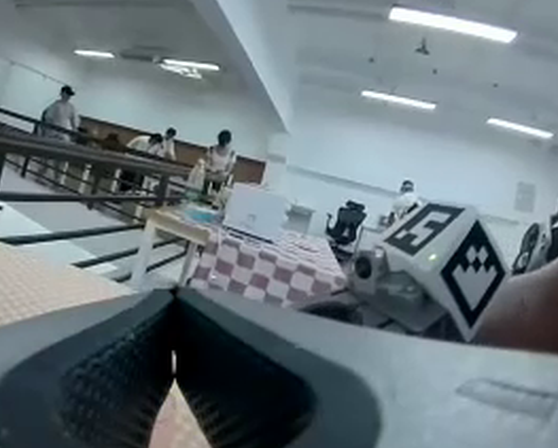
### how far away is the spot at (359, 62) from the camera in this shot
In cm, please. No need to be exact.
530

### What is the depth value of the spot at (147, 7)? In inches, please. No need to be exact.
163

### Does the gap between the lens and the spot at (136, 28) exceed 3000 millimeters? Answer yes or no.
yes

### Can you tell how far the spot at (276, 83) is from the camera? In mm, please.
4334

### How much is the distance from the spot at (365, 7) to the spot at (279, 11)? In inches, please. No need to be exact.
46

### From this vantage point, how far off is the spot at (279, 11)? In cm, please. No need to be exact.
352

